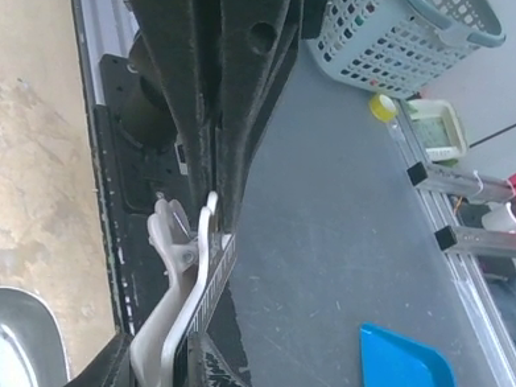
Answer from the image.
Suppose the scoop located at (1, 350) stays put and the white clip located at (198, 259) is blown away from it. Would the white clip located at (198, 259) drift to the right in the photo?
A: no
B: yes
B
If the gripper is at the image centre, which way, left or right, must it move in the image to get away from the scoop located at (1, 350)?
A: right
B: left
A
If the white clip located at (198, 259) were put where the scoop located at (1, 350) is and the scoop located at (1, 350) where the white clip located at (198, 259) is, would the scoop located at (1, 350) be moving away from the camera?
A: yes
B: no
B
